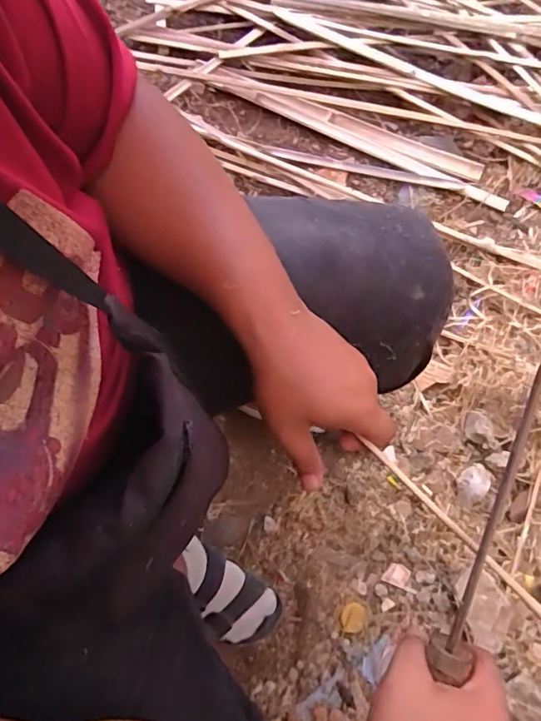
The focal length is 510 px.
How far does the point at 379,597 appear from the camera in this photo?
74.4 cm

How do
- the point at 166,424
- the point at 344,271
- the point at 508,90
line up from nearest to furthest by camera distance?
1. the point at 166,424
2. the point at 344,271
3. the point at 508,90

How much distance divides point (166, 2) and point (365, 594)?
112.6cm

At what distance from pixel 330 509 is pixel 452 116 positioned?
0.743 m

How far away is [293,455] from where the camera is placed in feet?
1.282

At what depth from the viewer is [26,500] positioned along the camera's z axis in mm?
309

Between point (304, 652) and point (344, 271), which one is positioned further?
point (304, 652)

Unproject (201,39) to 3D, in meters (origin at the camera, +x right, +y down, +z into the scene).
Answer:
(-0.135, -0.622, 0.990)

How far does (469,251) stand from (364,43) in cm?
44.9

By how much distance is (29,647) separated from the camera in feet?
1.151

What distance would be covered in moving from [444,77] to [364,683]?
1.049m

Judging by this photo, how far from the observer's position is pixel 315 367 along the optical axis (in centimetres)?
36.3

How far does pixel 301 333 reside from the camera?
1.195 ft

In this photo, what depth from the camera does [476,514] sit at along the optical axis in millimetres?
762

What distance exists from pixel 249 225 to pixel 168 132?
0.292 feet

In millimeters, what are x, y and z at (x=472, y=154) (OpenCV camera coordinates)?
(382, -390, 966)

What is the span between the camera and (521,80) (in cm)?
95.0

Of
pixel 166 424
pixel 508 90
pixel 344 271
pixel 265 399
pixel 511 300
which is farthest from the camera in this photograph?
pixel 508 90

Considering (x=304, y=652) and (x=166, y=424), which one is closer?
(x=166, y=424)

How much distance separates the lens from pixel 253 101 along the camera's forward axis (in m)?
0.966

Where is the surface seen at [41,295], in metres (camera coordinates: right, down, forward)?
(-0.128, -0.036, 0.285)

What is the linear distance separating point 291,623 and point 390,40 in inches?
40.97

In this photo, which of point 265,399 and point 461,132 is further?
point 461,132
